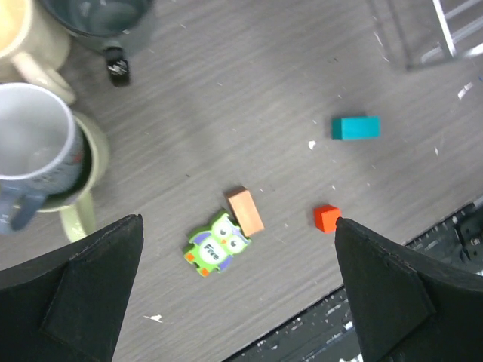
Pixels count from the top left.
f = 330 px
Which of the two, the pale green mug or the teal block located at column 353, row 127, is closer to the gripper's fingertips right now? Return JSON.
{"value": "pale green mug"}
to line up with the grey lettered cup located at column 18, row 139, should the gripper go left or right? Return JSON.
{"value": "left"}
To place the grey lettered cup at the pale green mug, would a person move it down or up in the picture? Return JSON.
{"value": "down"}
